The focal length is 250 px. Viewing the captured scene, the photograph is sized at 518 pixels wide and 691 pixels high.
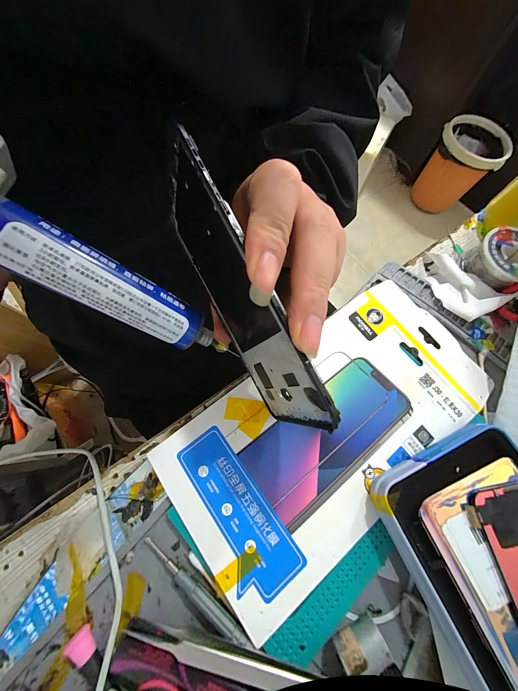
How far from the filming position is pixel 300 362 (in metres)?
0.11

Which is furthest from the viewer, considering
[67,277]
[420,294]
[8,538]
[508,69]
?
[508,69]

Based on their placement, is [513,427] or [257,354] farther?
[513,427]

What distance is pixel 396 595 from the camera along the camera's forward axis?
0.15 metres

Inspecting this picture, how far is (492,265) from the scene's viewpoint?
0.20m

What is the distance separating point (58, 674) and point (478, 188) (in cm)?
163.8

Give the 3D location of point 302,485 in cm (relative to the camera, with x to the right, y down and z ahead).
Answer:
(2.8, 8.9, 15.7)

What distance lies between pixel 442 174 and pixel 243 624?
1563mm

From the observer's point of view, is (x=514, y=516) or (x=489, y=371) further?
(x=489, y=371)

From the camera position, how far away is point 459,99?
96.7 cm

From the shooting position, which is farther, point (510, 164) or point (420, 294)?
point (510, 164)

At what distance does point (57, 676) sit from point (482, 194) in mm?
1615

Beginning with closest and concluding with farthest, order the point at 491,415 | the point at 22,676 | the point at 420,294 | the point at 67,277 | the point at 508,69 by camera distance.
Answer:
the point at 67,277, the point at 22,676, the point at 491,415, the point at 420,294, the point at 508,69

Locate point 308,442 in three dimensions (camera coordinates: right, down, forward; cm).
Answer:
(3.3, 6.5, 16.4)

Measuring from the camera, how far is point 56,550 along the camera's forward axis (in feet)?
0.49

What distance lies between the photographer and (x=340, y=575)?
14.5 centimetres

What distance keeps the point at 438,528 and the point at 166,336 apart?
0.19 meters

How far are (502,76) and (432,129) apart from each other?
24.5 cm

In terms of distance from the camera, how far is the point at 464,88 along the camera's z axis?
943mm

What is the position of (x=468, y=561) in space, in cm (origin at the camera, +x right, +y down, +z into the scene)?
(11.4, 11.7, 13.3)

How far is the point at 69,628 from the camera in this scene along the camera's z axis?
0.13 metres

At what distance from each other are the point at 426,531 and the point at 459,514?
0.070ft

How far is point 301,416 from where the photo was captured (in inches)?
5.31
